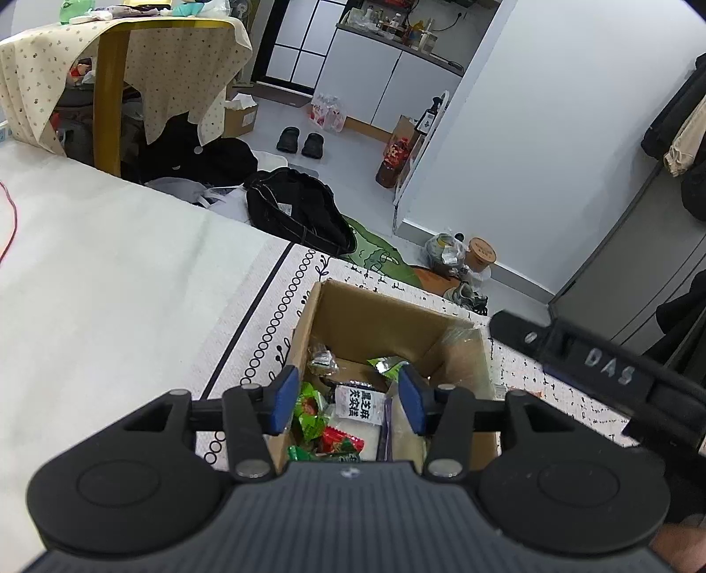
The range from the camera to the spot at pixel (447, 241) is 1.24 metres.
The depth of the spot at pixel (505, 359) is 0.41 metres.
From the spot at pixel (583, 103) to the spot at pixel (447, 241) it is 0.82 metres.
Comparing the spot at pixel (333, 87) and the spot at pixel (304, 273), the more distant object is the spot at pixel (333, 87).
